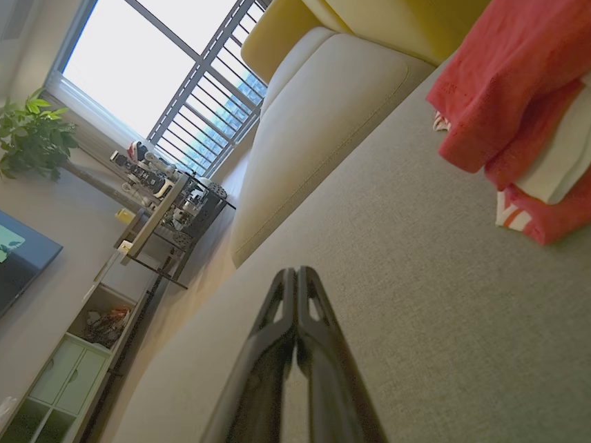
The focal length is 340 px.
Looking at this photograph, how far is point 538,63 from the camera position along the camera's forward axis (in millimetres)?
157

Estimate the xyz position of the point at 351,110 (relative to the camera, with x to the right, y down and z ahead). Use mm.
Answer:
(105, -207, 639)

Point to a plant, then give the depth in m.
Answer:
[32, 138], 2.888 m

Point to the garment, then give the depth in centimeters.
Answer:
(547,68), 15.5 centimeters

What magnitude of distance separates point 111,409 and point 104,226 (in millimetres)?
1703

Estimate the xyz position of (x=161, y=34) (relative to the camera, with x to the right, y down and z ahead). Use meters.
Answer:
(-1.290, -1.799, 3.245)

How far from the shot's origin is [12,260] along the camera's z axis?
2.407m

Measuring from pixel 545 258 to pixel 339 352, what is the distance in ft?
0.435

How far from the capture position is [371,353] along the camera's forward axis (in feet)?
0.661

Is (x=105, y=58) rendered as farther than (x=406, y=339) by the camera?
Yes

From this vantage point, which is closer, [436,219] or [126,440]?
[436,219]

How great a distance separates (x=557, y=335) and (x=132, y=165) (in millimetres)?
3093

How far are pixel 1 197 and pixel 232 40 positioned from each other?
2.444 meters

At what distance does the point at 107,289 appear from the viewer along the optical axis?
2.441 m

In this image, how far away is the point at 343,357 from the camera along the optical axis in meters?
0.069

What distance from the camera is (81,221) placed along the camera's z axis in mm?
3034

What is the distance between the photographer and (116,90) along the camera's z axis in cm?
349.9

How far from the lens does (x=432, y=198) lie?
9.27 inches
